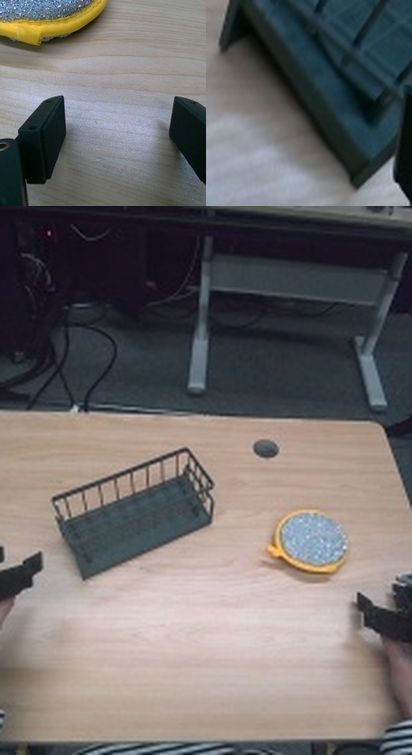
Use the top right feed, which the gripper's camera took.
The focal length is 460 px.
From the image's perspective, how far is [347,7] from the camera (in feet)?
0.737

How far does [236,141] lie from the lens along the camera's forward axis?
206 millimetres

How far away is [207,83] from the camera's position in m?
0.215

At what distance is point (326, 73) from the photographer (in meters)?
0.205

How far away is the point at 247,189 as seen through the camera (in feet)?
0.643

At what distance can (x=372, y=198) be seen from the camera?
216 mm

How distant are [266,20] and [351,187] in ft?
0.276

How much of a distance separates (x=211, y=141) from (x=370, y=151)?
0.224 feet

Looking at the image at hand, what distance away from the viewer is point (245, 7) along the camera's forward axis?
0.687 ft

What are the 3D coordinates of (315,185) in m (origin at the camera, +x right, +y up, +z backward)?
(0.002, -0.037, -0.208)

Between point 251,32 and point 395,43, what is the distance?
7.3cm

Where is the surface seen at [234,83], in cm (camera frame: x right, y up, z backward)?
(-3.6, 0.9, -22.1)

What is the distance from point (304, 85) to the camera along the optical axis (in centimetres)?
20.5

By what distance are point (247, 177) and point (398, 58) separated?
85mm

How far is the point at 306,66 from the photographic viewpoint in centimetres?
20.1

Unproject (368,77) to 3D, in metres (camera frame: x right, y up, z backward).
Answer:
(0.025, 0.011, -0.209)

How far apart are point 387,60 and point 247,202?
0.087 m
